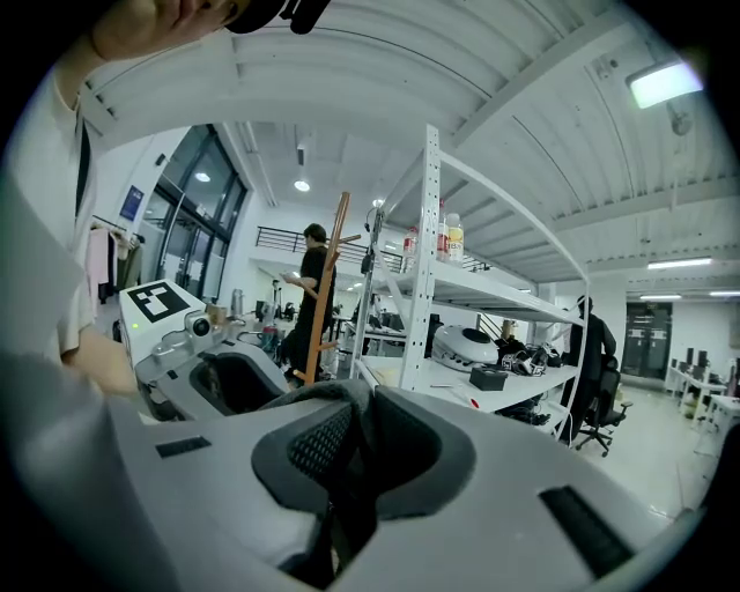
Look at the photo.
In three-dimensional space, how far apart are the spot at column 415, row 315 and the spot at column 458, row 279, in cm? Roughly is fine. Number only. 18
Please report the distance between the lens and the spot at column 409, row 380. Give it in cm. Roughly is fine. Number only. 42
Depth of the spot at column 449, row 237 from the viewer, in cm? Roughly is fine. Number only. 48
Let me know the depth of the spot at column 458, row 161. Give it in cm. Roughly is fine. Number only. 50
